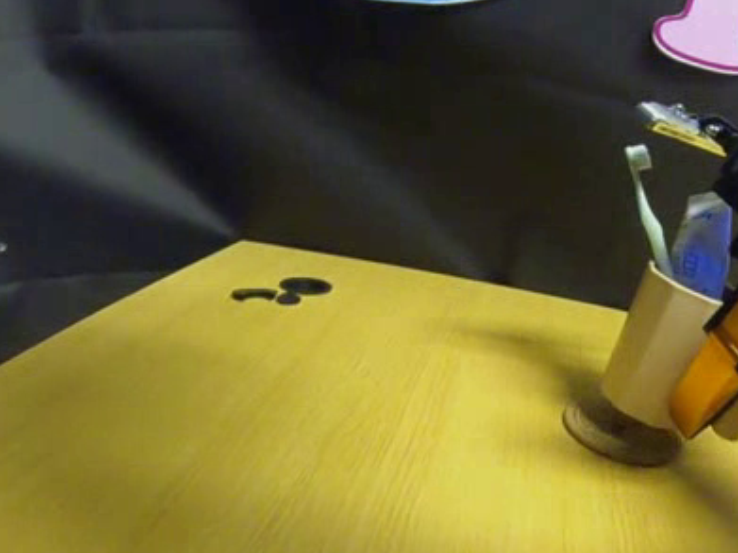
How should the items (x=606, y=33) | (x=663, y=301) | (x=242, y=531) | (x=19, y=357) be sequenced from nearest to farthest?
(x=242, y=531) < (x=663, y=301) < (x=19, y=357) < (x=606, y=33)

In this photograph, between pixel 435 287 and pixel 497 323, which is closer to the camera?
pixel 497 323

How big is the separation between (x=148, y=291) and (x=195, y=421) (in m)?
0.256

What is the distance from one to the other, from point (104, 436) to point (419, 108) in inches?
18.97

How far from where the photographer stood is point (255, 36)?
614mm

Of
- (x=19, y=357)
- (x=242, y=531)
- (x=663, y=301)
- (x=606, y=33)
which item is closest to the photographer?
(x=242, y=531)

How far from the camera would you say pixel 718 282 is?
1.046 feet

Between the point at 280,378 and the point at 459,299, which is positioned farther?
the point at 459,299

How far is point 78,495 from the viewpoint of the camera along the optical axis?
259 millimetres

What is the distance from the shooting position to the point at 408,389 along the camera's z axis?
0.420m

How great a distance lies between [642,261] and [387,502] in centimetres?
49.0

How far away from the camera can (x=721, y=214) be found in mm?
318

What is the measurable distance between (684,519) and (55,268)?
2.310 feet

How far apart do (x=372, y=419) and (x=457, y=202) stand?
0.371m

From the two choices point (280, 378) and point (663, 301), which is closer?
point (663, 301)

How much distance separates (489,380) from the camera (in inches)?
17.72

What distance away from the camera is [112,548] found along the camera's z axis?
0.226 metres

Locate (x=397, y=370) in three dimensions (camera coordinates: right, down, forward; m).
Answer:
(0.021, 0.080, 0.448)

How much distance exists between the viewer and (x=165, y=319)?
1.631ft

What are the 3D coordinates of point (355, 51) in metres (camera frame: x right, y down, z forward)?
(-0.019, -0.274, 0.606)

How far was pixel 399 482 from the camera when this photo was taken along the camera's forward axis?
30.6 centimetres

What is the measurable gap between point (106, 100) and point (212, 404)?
47.2 cm

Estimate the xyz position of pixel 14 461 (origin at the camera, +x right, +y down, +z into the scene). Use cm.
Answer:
(-19.8, 10.3, 27.5)
